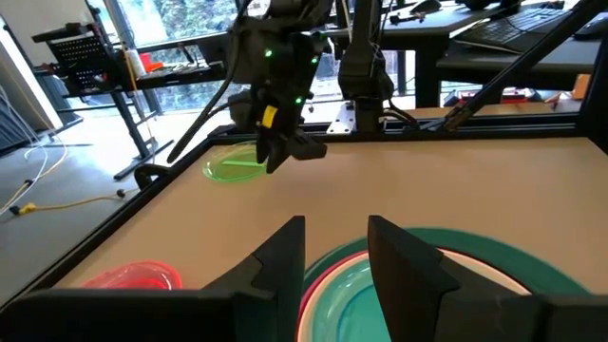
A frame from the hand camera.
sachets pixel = No sachets in this image
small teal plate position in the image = <351, 309>
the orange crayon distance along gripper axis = No orange crayon visible
